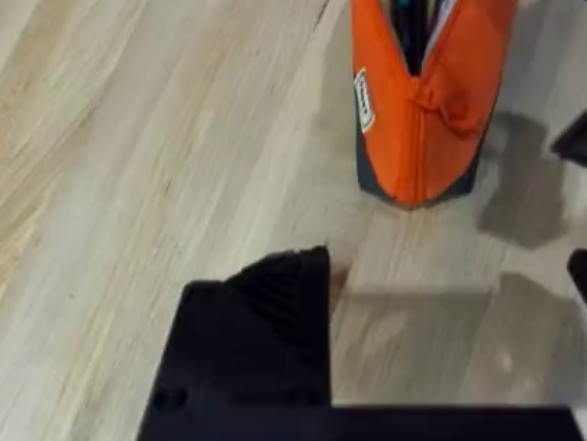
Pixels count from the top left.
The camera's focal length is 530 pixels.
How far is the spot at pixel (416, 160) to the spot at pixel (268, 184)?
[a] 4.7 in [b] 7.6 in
[a] 4.7 in
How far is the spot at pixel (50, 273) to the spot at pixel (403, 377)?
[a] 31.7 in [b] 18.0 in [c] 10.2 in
[c] 10.2 in
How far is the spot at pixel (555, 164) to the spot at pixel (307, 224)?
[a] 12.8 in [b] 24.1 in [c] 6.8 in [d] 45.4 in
[c] 6.8 in
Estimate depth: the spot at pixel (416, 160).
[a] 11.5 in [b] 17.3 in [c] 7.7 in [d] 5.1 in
[a] 11.5 in
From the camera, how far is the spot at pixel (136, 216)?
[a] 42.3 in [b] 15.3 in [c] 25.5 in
[b] 15.3 in
